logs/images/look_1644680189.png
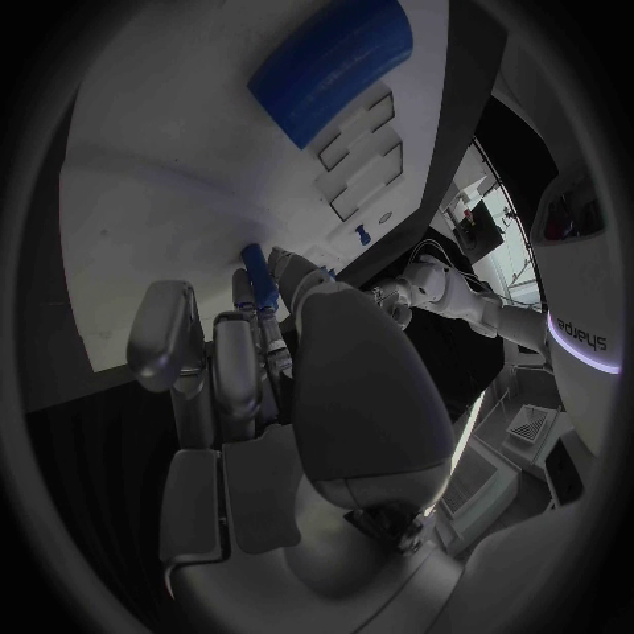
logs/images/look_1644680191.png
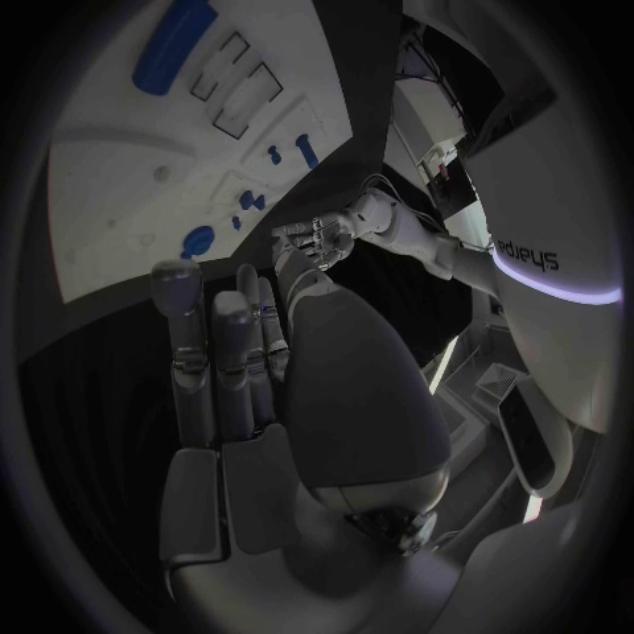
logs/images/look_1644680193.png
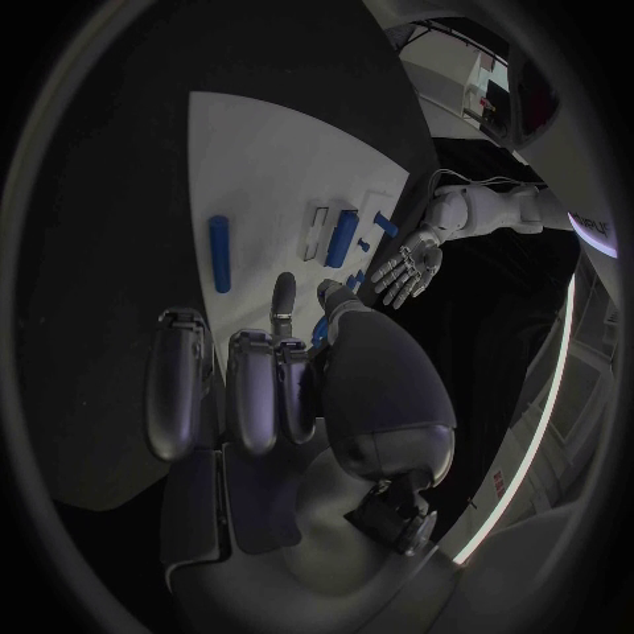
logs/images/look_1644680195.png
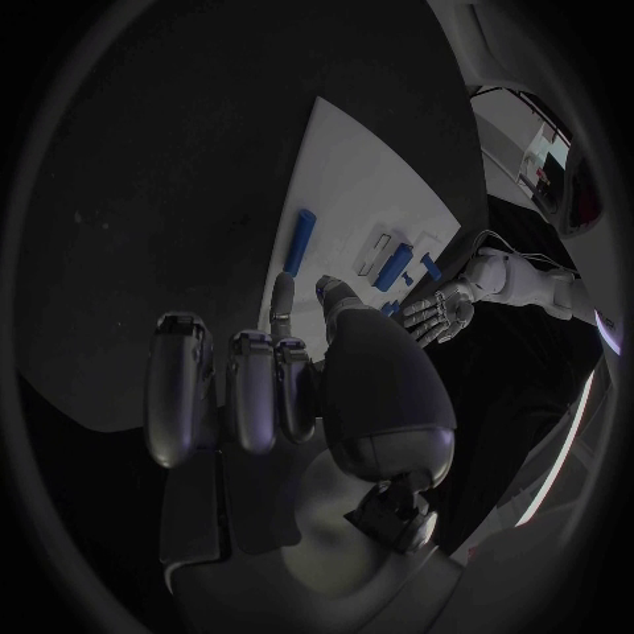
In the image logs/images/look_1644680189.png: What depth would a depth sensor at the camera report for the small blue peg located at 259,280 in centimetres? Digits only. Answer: 12.4
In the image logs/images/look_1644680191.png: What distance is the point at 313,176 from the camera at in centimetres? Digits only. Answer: 34.8
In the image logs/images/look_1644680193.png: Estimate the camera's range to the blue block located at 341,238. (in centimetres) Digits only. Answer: 19.1
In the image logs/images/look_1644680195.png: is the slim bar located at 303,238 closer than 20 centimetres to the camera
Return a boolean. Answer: true
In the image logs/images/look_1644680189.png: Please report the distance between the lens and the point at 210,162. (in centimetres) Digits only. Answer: 6.6
